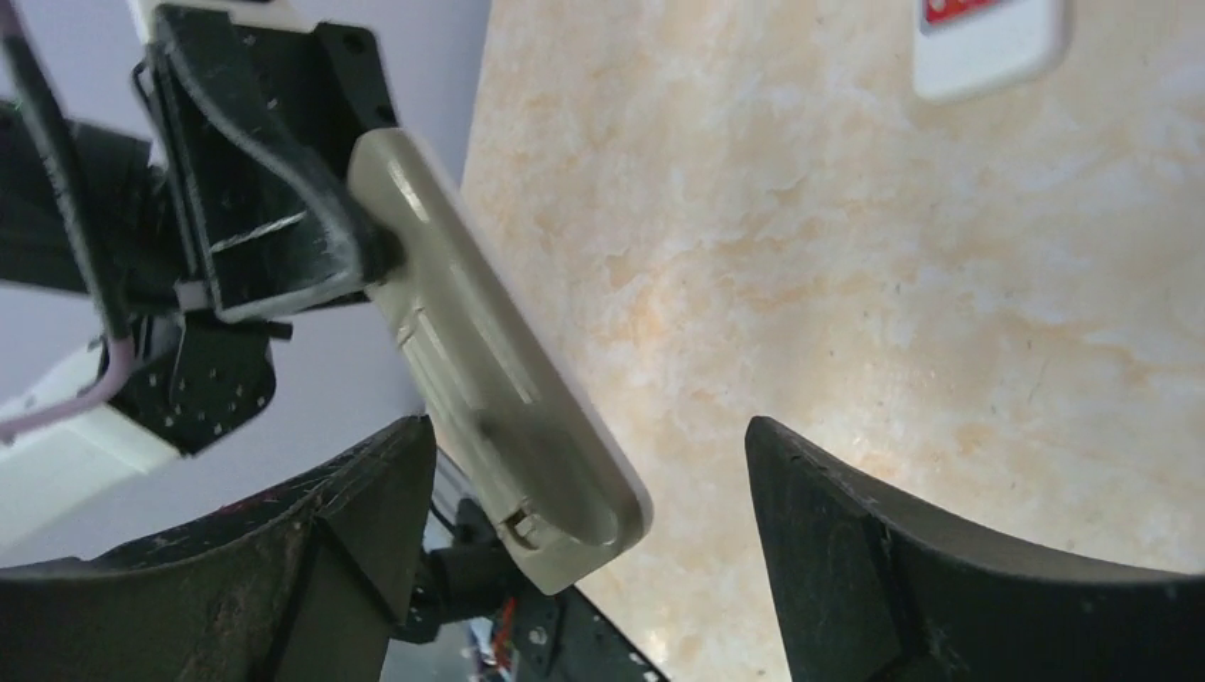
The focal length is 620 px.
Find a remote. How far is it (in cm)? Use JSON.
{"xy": [483, 384], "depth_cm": 15.1}
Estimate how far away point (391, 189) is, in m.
0.161
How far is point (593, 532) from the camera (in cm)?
13.9
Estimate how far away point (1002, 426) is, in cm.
24.4
